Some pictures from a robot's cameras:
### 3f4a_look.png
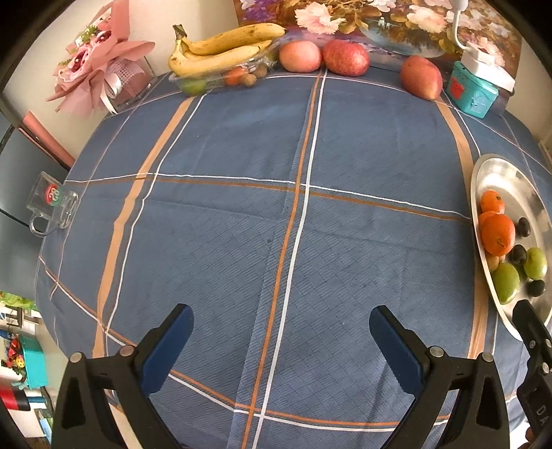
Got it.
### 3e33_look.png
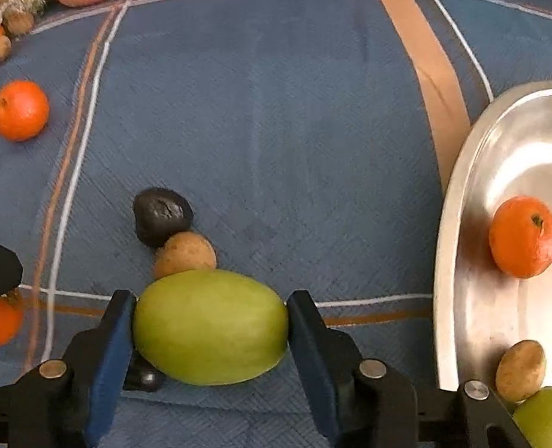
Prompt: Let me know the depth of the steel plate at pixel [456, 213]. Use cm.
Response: 12.6

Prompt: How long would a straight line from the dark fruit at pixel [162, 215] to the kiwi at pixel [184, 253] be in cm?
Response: 2.2

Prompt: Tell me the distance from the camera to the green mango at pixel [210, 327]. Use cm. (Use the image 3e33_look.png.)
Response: 10.0

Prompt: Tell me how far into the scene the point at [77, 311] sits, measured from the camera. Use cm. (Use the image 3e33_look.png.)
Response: 14.9

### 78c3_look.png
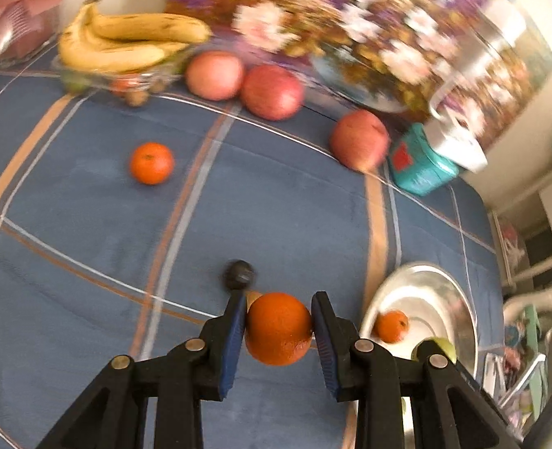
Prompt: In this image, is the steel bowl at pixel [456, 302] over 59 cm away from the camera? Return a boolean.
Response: false

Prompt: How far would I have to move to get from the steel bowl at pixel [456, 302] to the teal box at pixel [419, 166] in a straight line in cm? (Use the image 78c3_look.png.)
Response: 19.5

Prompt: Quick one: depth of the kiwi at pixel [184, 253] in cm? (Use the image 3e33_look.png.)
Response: 13.6

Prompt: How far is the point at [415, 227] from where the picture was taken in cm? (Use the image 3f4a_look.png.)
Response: 16.8

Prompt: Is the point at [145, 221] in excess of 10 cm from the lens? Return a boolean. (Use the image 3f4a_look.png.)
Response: true

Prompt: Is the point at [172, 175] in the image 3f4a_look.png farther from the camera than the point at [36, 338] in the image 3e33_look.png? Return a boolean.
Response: true

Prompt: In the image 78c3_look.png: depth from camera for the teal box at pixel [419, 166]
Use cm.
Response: 30.1

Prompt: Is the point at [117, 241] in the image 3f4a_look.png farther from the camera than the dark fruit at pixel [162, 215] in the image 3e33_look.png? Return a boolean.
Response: true

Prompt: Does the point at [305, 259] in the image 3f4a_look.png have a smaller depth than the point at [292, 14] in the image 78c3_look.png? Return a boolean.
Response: true

